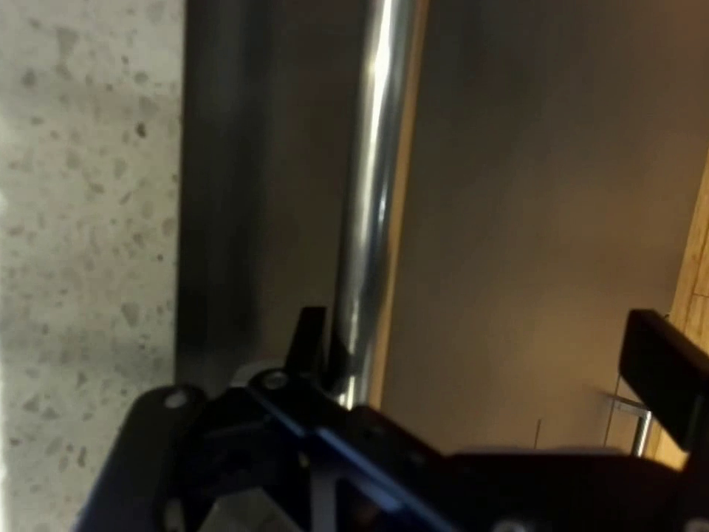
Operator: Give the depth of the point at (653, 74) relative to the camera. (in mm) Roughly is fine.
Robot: 425 mm.
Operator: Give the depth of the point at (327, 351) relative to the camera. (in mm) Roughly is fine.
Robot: 146 mm.
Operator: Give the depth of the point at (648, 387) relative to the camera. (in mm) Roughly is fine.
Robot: 143 mm.
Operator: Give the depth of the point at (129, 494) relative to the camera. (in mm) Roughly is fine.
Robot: 84 mm.
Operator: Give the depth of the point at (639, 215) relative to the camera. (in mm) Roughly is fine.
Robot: 497 mm.
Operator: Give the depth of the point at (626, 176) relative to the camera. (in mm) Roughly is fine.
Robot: 431 mm.
